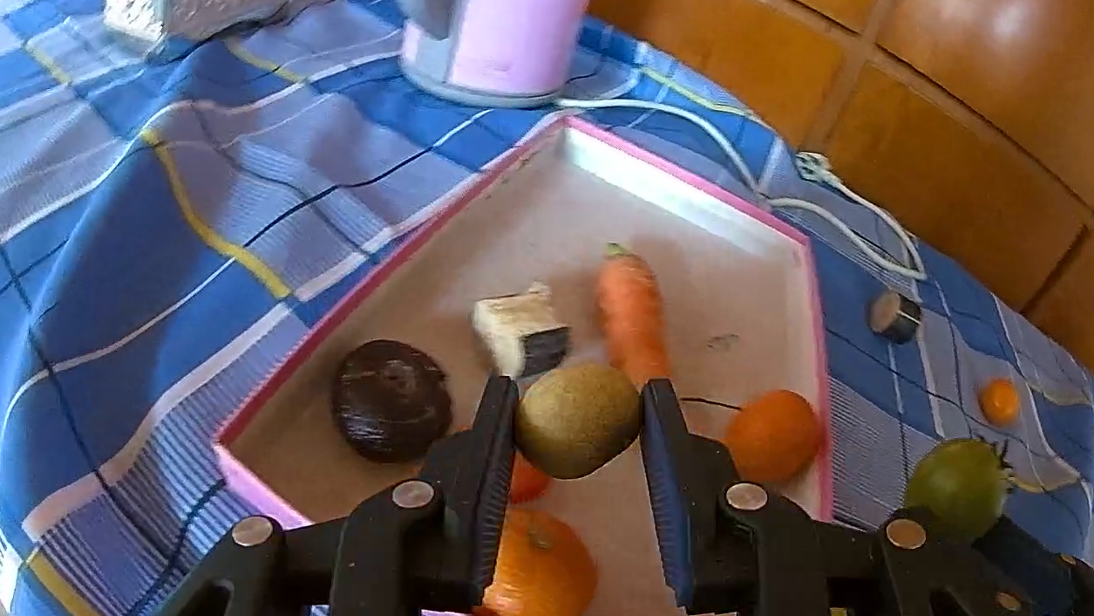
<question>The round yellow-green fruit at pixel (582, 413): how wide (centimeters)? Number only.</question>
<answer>2.7</answer>
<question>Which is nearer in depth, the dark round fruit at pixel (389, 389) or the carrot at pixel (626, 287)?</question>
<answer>dark round fruit</answer>
